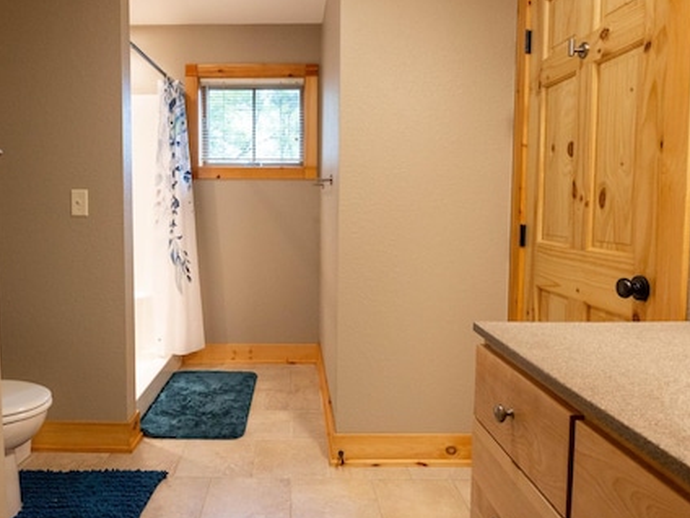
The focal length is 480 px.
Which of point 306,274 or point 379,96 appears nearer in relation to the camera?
point 379,96

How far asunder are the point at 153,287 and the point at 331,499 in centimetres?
189

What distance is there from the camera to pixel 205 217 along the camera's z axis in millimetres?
3314

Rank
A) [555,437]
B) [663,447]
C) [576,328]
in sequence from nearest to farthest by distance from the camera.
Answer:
[663,447] < [555,437] < [576,328]

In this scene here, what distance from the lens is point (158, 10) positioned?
9.42ft

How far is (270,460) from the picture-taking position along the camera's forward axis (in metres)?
2.18

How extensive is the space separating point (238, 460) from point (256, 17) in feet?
8.88

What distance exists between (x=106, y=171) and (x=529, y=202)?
5.93 feet

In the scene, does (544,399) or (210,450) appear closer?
(544,399)

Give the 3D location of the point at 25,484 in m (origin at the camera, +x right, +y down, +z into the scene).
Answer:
(-1.31, 0.92, 1.84)

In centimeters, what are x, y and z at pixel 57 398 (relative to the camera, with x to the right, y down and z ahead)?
(-135, 65, 211)

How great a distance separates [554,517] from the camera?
82 centimetres

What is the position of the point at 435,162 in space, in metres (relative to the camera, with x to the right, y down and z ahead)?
(0.37, -0.42, 2.09)

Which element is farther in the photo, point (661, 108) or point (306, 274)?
point (306, 274)

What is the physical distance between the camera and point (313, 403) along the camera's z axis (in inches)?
111

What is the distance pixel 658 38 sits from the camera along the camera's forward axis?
4.23 feet

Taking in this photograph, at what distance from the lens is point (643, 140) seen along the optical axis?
4.49ft

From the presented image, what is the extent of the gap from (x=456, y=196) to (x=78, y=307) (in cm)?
176

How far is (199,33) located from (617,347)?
126 inches

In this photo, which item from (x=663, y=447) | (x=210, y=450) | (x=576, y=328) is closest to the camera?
(x=663, y=447)

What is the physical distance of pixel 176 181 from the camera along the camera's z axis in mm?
2957

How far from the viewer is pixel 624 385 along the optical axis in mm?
775

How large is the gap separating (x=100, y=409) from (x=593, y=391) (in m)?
2.11
